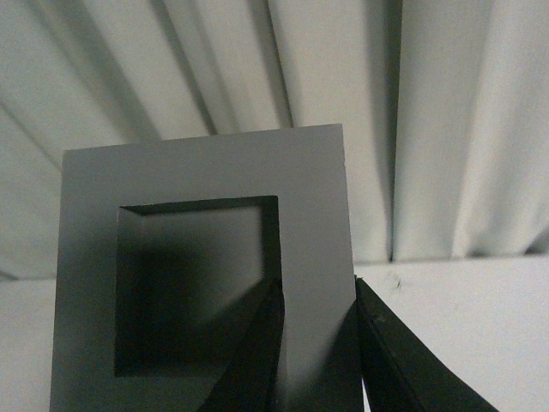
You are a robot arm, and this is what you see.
Prompt: does the rectangular-recess gray cube at (x=202, y=176) exceed 20 centimetres in distance from the camera
(yes/no)
Response: No.

Prompt: Which is farther from the spot the photo was taken from, point (x=346, y=14) or point (x=183, y=146)?
Response: I'd go with point (x=346, y=14).

Prompt: Estimate how far from the lens point (x=474, y=83) is. (in cm) Roughly is fine.
Response: Close to 30 centimetres.

Prompt: I'd like the distance from the camera to point (x=334, y=25). (in cm) Roughly is fine.
Response: Somewhere near 29 centimetres.

